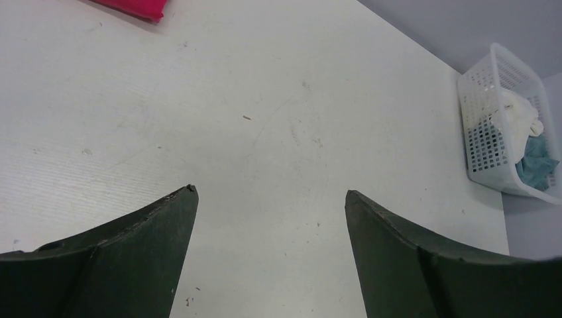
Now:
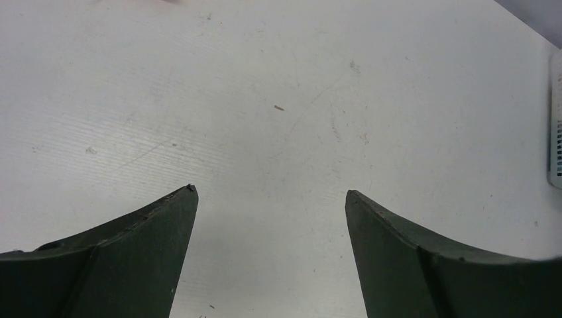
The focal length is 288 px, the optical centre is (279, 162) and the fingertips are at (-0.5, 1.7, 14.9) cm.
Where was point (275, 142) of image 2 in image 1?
[245, 146]
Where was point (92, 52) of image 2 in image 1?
[87, 71]
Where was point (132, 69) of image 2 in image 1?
[122, 85]
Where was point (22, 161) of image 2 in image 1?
[23, 161]
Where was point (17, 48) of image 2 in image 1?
[20, 66]
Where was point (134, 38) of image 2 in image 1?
[123, 59]
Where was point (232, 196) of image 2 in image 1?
[211, 190]
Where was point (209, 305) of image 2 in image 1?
[195, 287]
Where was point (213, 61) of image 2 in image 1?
[190, 80]
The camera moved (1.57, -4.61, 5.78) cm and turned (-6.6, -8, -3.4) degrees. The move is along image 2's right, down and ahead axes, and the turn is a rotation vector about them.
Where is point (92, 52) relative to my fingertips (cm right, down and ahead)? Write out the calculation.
Match in image 1: (87, 71)
Lens distortion: small
Without the rotation = (87, 71) rotated by (6.6, 8, 3.4) degrees = (140, 32)
Disparity in x = 140 - 92 = 48 px
Pixels from centre = 140 - 279 = -139 px
Depth = (focal length * move right - pixels from centre * move ahead) / disparity = (288 * 1.57 - (-139) * 5.78) / 48 = (452.16 - (-803.42)) / 48 = 1255.58 / 48 = 26.2 cm
Right of the camera: about -17.3 cm
Down from the camera: about -10.2 cm
From the fingertips = (right, down, depth) - fingertips = (-17.3, -10.2, 26.2) - (-0.5, 1.7, 14.9) = (-16.8, -11.9, 11.3) cm
Between the fingers? no
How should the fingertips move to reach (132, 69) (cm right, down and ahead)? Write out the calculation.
Match in image 1: (122, 85)
Lens distortion: small
Without the rotation = (122, 85) rotated by (6.6, 8, 3.4) degrees = (171, 46)
Disparity in x = 171 - 132 = 39 px
Pixels from centre = 171 - 279 = -108 px
Depth = (focal length * move right - pixels from centre * move ahead) / disparity = (288 * 1.57 - (-108) * 5.78) / 39 = (452.16 - (-624.24)) / 39 = 1076.4 / 39 = 27.6 cm
Right of the camera: about -14.2 cm
Down from the camera: about -9.0 cm
From the fingertips = (right, down, depth) - fingertips = (-14.2, -9.0, 27.6) - (-0.5, 1.7, 14.9) = (-13.7, -10.7, 12.7) cm
Between the fingers? no
